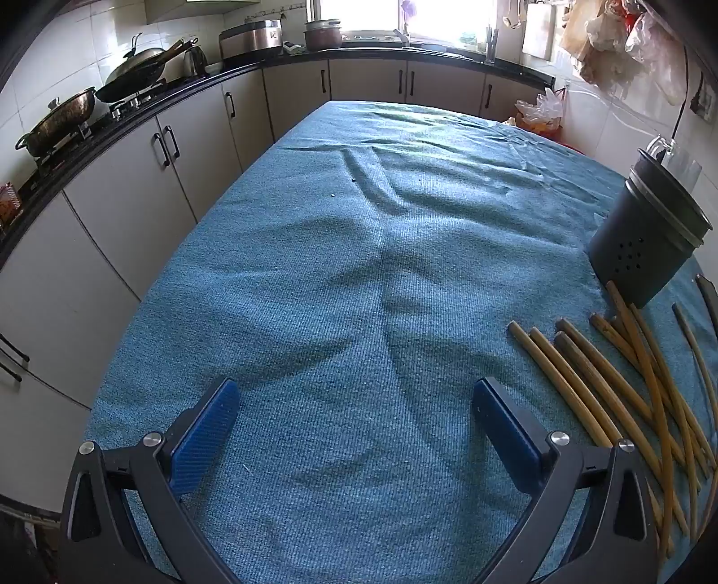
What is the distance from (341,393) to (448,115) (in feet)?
1.389

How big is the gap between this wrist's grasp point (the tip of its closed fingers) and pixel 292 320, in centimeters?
4.0

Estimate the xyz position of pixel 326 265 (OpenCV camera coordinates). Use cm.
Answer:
(-1.7, -1.9, 15.3)

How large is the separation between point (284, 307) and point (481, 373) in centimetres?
10.1

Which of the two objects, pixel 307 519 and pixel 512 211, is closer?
pixel 307 519

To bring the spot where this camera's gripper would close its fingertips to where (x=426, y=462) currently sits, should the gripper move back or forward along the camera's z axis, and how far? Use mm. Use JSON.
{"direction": "back", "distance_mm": 37}

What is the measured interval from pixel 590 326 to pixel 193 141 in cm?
113.9

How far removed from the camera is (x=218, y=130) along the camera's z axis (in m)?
0.865

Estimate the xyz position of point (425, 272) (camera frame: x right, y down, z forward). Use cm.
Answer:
(3.8, -1.5, 15.0)

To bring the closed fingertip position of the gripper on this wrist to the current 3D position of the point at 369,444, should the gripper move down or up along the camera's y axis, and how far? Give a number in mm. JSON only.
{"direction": "down", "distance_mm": 22}

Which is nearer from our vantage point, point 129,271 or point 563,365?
point 563,365

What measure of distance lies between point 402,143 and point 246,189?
0.554 ft

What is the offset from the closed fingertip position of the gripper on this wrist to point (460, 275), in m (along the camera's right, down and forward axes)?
(0.059, -0.048, 0.019)

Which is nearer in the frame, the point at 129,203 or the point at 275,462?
the point at 275,462

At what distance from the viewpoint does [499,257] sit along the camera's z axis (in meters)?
0.158

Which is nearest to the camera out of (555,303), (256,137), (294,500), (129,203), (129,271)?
(294,500)

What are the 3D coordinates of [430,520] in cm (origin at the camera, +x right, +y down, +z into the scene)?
(2.8, 8.5, 7.8)

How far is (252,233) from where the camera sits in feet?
0.558

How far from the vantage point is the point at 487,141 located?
0.285m

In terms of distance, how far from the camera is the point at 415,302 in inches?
5.45

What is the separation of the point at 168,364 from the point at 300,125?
0.317m

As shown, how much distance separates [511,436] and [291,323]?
107 mm

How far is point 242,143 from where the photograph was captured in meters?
1.062

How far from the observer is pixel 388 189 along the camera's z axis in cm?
20.1

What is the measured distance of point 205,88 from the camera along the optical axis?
27.33 inches

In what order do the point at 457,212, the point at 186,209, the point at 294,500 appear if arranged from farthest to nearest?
the point at 186,209, the point at 457,212, the point at 294,500

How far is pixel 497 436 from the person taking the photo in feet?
0.272
